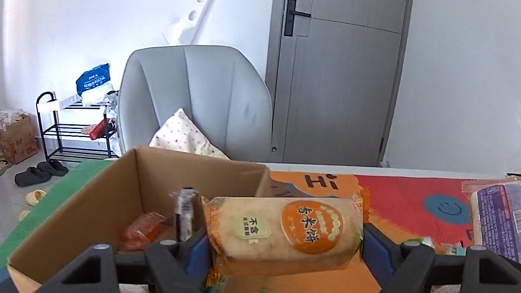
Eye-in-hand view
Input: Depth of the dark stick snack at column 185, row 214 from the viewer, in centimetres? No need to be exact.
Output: The depth is 29cm.
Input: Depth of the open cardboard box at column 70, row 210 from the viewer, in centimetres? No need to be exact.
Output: The depth is 19cm.
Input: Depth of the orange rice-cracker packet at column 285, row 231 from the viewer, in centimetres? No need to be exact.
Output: The depth is 12cm.
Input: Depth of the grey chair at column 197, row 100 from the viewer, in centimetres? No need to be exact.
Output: The depth is 86cm.
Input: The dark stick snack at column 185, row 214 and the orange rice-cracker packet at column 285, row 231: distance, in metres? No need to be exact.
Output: Roughly 0.20m in a straight line.
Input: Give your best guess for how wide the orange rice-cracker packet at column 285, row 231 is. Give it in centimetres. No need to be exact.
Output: My estimate is 3cm.
